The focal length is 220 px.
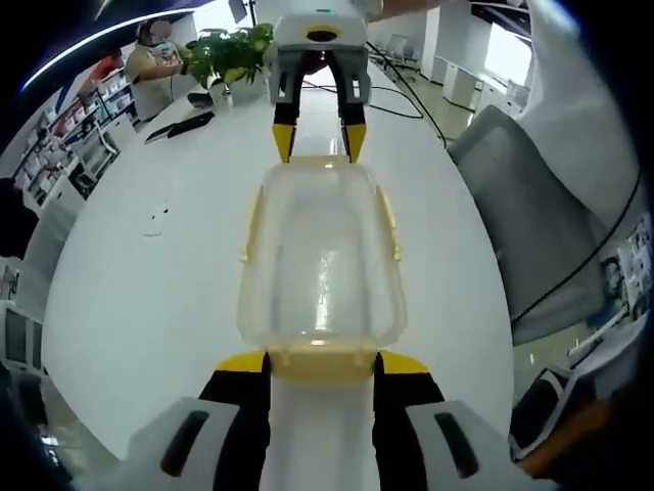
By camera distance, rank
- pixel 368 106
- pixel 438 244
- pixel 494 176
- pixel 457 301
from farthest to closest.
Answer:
pixel 368 106 → pixel 494 176 → pixel 438 244 → pixel 457 301

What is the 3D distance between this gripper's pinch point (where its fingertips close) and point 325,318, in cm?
8.0

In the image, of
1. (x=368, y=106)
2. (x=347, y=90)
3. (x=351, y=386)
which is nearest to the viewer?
(x=347, y=90)

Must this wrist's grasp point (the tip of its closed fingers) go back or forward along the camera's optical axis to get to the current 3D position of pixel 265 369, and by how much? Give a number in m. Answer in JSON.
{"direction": "back", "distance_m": 0.033}

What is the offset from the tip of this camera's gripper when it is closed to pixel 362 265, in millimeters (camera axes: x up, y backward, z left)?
(38, -97, -43)

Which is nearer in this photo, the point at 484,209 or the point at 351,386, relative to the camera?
the point at 351,386

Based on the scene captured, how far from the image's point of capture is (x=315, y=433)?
174 millimetres

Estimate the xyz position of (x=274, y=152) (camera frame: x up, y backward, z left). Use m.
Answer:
(0.201, -0.391, 0.098)

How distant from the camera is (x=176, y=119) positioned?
23.42 inches

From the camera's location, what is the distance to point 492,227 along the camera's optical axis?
1.061ft

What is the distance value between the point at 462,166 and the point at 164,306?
0.629m

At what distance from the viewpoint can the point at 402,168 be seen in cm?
36.2

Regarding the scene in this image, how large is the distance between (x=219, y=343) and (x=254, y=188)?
24.8cm

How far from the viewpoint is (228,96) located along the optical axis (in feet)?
1.941

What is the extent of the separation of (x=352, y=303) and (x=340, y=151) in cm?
30.3

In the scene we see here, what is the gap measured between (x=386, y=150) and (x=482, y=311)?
0.341 meters

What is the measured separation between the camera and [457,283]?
251 mm

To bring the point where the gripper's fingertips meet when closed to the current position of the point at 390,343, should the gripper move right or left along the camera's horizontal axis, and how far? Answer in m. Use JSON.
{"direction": "right", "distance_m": 0.075}

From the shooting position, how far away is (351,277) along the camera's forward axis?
0.217 meters

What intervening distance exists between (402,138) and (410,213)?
23.2cm

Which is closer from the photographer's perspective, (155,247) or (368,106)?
(155,247)

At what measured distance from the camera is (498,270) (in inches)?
10.12

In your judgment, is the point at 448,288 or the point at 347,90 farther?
the point at 448,288

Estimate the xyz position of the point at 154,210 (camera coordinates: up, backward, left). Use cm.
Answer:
(8.9, -33.7, 34.7)

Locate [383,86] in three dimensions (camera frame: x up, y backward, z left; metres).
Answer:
(0.648, -0.626, -0.233)

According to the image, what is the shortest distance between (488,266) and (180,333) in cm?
45.5

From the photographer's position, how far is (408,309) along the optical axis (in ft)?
0.785
